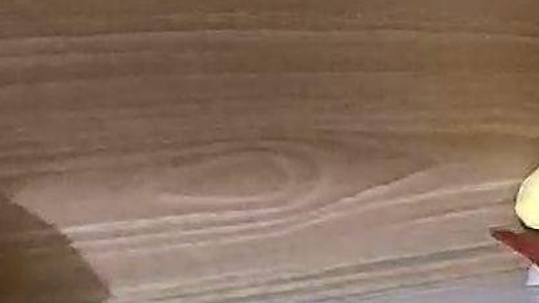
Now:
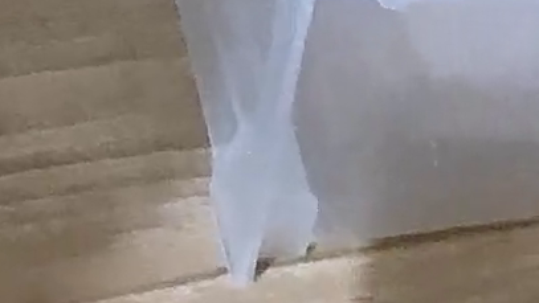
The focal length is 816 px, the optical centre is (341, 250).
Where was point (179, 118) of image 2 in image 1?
out of view
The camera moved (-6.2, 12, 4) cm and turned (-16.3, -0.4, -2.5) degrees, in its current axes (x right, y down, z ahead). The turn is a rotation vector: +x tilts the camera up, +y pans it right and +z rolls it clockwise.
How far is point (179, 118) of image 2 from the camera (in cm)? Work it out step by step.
In image 1: out of view, so can't triangulate
Depth: about 19.7 cm
